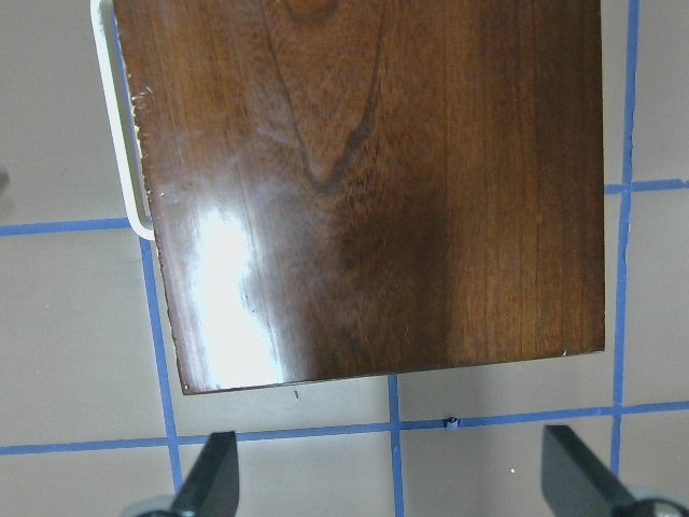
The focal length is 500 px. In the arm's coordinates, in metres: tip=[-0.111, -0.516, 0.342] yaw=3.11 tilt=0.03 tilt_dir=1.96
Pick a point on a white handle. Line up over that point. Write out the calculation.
White handle: at (121, 142)
Spot straight below the gripper: (366, 324)
Offset right in the image ≈ -0.160 m
Offset up in the image ≈ 0.114 m
Image right, in the arm's axes = (cos(yaw), sin(yaw)) = (cos(3.11), sin(3.11)) = (-1.000, 0.032)
Image up, in the arm's axes = (-sin(yaw), cos(yaw)) = (-0.032, -1.000)
Move = offset right × image right + offset up × image up = -0.160 × (-1.000, 0.032) + 0.114 × (-0.032, -1.000) = (0.156, -0.119) m
Goal = tip + move = (-0.111, -0.516) + (0.156, -0.119) = (0.045, -0.635) m
Length of the move = √(0.156² + (-0.119)²) = 0.196 m
Lined up to begin with (within 0.02 m)? 0.196 ≥ 0.02, so no
